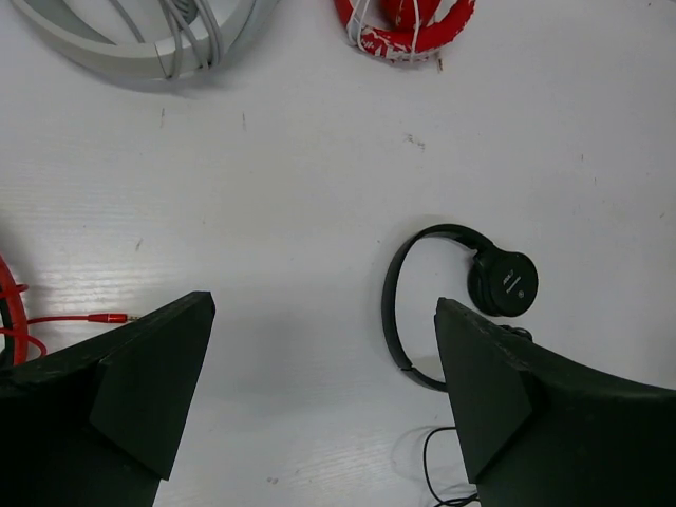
from the fingertips, is the headphones at (503, 277) under 20 centimetres away
True or false?
=> False.
